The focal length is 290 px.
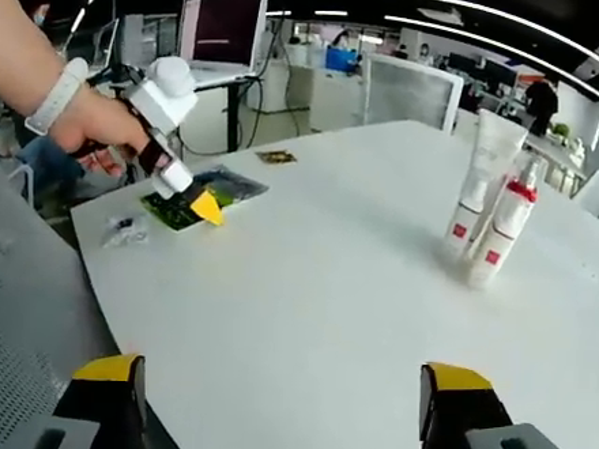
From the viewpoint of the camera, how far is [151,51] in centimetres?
380.6

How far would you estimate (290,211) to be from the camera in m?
0.38

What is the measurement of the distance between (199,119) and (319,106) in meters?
1.50

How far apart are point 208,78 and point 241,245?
1.468 feet

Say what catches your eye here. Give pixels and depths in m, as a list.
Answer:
- white tube (481, 180): 0.262 m

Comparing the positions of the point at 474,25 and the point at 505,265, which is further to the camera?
the point at 474,25

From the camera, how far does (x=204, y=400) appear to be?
0.17 meters

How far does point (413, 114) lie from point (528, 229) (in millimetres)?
848

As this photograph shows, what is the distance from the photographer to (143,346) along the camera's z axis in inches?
7.56

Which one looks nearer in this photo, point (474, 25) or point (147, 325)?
point (147, 325)

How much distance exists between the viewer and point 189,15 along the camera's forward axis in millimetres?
638

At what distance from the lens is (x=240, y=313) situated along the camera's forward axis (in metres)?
0.24

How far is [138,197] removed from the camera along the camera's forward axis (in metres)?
0.37

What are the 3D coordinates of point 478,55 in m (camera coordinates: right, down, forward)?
(3.398, -3.182, 3.931)

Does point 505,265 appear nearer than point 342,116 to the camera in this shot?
Yes

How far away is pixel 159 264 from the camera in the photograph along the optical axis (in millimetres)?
270

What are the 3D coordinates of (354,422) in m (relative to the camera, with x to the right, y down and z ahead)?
(0.041, 0.138, 0.165)

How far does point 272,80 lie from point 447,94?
280.3 centimetres
